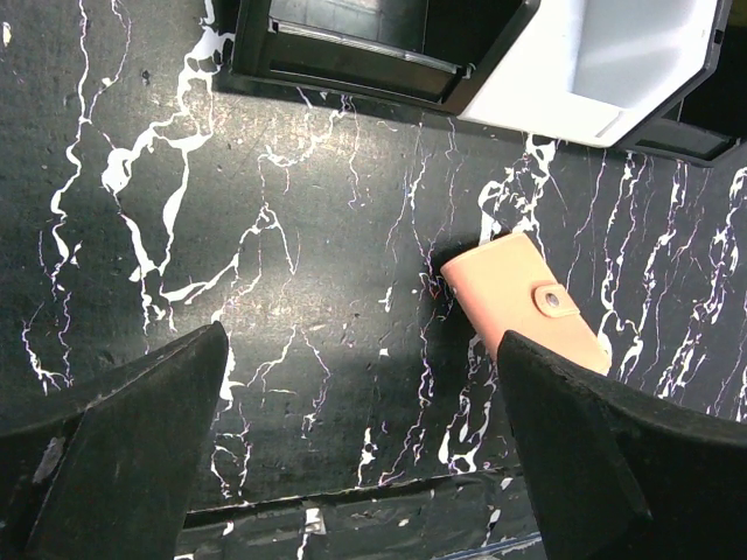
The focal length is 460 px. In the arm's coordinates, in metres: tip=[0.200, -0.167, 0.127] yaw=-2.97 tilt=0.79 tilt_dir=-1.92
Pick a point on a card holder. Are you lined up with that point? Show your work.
Card holder: at (502, 280)
Spot straight below the gripper: (270, 279)
Gap right in the picture ≈ 0.135 m
Gap up in the picture ≈ -0.008 m
Picture right, in the arm's axes = (cos(yaw), sin(yaw)) = (cos(-2.97), sin(-2.97)) = (-0.985, -0.171)
Picture up, in the arm's axes = (-sin(yaw), cos(yaw)) = (0.171, -0.985)
Move = gap right * picture right + gap up * picture up = 0.135 * (-0.985, -0.171) + (-0.008) * (0.171, -0.985) = (-0.134, -0.015) m
Goal = tip + move = (0.200, -0.167) + (-0.134, -0.015) = (0.066, -0.182) m
Length of the move = sqrt((-0.134)^2 + (-0.015)^2) = 0.135 m
Lined up (within 0.02 m)? 0.135 >= 0.02, so no
